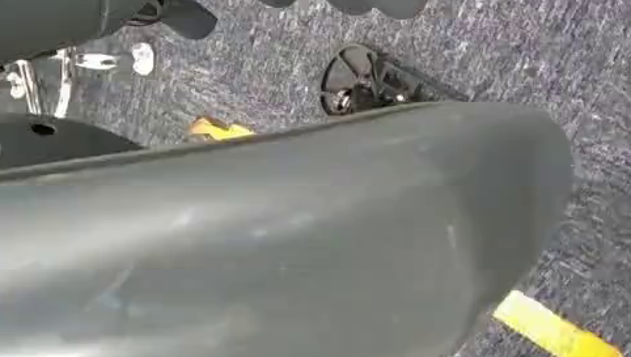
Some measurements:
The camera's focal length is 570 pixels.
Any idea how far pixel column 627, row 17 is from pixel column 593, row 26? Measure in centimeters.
~2.9 cm
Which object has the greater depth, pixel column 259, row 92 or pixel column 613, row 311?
pixel column 259, row 92
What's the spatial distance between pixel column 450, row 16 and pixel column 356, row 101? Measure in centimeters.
~13.7 cm
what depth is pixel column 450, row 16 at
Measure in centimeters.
~61.6 cm
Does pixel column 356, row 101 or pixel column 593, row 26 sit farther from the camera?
pixel column 356, row 101
